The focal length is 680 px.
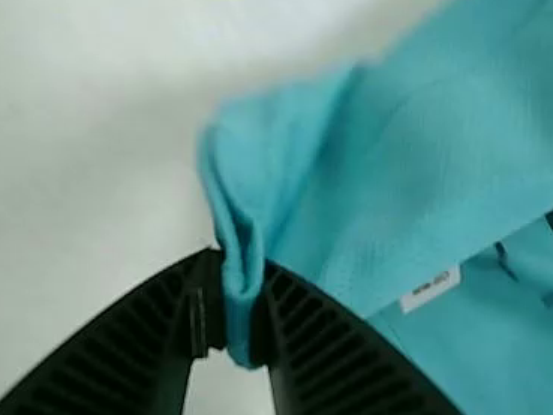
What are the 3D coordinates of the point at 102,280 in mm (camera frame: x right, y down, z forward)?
(-58, 24, 227)

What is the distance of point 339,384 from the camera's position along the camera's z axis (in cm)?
9.6

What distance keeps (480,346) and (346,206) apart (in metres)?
0.06

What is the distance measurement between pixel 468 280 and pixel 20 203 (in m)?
0.14

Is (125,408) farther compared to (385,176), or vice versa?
(385,176)

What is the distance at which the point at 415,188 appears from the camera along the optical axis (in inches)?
6.51

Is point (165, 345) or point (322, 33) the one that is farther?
point (322, 33)

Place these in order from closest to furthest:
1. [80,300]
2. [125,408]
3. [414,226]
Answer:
[125,408] → [414,226] → [80,300]

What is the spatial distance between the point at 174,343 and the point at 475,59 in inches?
4.36

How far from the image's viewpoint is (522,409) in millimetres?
199

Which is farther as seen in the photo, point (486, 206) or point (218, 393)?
point (218, 393)

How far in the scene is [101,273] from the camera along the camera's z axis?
227 mm

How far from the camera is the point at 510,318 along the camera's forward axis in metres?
0.20

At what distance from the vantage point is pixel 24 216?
0.23m

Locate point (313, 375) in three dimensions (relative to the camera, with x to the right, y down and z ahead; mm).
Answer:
(5, 24, 98)

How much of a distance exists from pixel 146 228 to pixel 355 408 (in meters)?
0.14

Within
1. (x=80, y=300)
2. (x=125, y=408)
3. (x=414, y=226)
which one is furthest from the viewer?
(x=80, y=300)

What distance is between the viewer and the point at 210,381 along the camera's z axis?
0.23m

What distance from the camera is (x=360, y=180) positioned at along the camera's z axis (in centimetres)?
17.1

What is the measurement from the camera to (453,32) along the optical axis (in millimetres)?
175

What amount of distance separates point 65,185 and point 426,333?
0.398 feet

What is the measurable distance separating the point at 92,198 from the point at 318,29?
0.09 meters

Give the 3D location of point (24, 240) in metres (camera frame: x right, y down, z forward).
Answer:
(-0.084, 0.011, 0.227)
